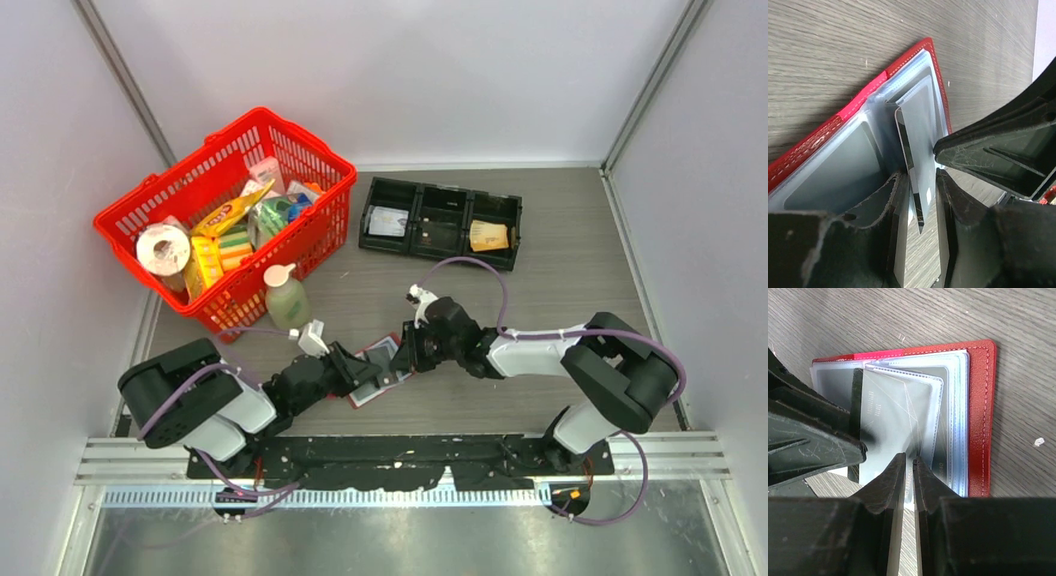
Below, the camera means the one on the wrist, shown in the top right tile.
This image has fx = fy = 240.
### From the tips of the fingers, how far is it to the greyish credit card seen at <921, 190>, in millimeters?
10 millimeters.

